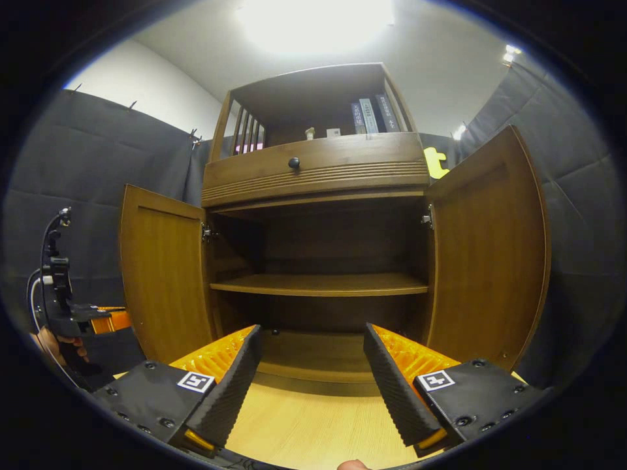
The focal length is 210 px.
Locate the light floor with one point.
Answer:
[311,424]

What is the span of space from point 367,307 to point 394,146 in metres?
0.649

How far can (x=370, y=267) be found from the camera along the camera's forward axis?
74.7cm

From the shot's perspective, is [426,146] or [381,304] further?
[426,146]

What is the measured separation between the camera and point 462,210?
0.802 ft

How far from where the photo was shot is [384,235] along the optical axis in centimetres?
74.3

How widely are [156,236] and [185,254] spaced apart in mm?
98

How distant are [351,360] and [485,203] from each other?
0.571 meters

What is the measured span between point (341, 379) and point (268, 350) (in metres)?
0.293

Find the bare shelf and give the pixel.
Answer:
[324,285]

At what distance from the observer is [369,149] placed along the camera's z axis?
1.338ft

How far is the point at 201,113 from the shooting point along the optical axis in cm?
149.0

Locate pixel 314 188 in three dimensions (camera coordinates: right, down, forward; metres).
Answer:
(0.002, -0.108, 0.424)

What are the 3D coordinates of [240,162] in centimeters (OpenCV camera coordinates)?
(-18.7, -21.2, 48.5)

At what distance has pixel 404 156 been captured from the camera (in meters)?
0.386

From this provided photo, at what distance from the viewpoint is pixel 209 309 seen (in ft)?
1.559

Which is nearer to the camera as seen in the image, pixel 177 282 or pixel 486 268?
pixel 486 268

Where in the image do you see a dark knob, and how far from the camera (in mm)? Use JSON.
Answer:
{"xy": [293, 162], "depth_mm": 425}

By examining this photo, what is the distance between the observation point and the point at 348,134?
72.3 cm

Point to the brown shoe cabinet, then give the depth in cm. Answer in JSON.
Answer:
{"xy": [319, 170], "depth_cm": 42.8}

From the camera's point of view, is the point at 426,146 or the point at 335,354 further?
the point at 426,146
